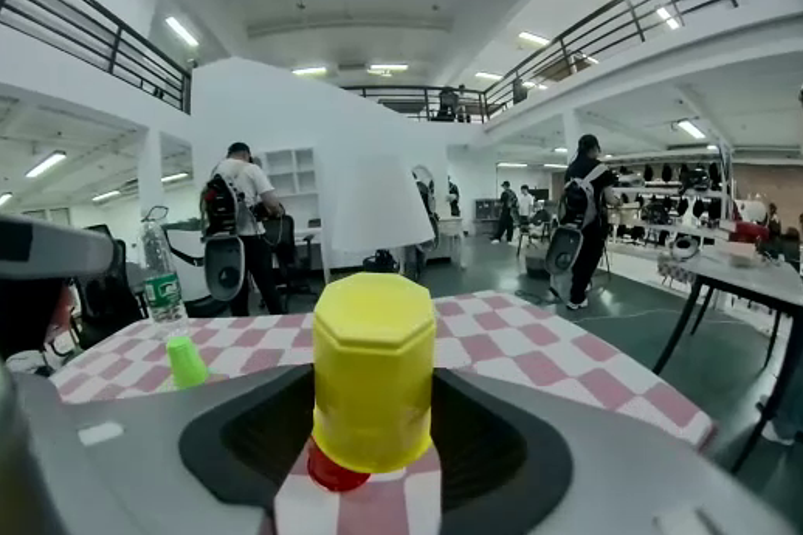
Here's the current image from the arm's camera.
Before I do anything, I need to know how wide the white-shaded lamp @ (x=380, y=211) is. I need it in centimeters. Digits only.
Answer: 15.6
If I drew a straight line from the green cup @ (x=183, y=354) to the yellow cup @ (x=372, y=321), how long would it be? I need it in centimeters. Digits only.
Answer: 41.0
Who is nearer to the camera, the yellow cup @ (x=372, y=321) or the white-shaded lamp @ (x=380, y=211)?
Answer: yellow cup
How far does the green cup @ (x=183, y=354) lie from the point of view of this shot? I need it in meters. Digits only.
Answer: 0.305
